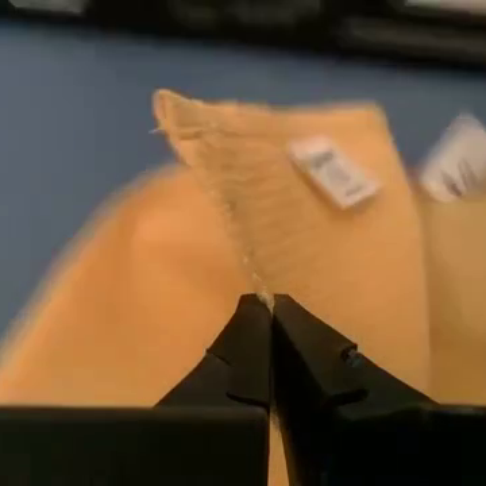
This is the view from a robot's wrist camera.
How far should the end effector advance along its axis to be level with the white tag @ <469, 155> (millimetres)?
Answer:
About 221 millimetres.
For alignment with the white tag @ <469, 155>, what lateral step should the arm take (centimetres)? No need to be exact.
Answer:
From here, 16 centimetres to the right.
